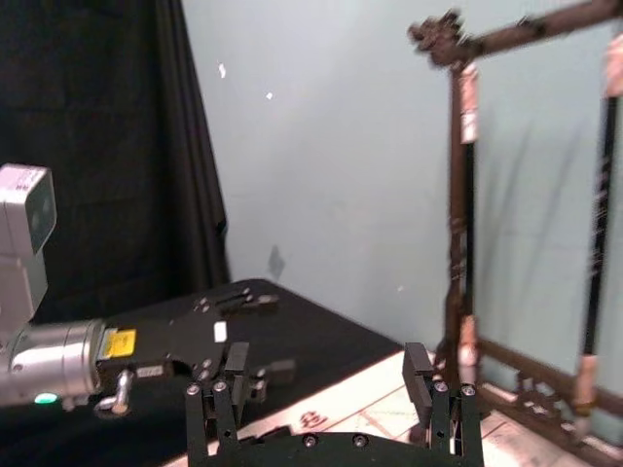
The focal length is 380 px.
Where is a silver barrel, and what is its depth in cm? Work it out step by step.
Pixel: (49, 359)
Edge pixels: (52, 325), (52, 393)
Size in pixels = 393 - 325 = 68 px
True size ≈ 5.0 cm
Depth = focal length * true size / size in pixels = 380 * 5.0 / 68 = 27.9 cm
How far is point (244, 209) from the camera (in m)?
0.885
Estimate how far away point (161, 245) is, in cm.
92.8
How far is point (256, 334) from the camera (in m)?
0.602
